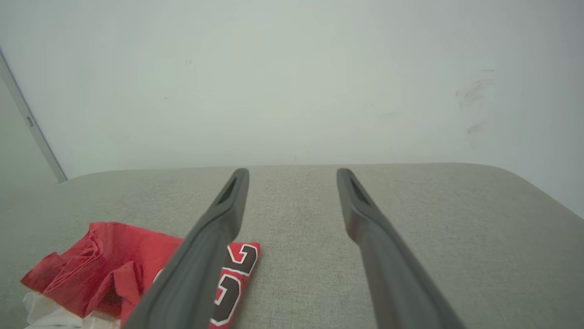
Q: What's the camera-distance offset of the garment located at (114, 265) beyond the spot at pixel (415, 269), in mm? Roughly is fine.
A: 157 millimetres
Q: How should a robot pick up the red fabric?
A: Pinch a raised fold of it between the fingers and lift gently.
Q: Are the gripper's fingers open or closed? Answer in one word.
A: Open
Q: What is the distance between the spot at pixel (149, 119) and the garment located at (114, 265), measured point to point, in mm? Roughly is fine.
A: 623 millimetres
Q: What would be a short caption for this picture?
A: Gripper over a mostly bare grey surface
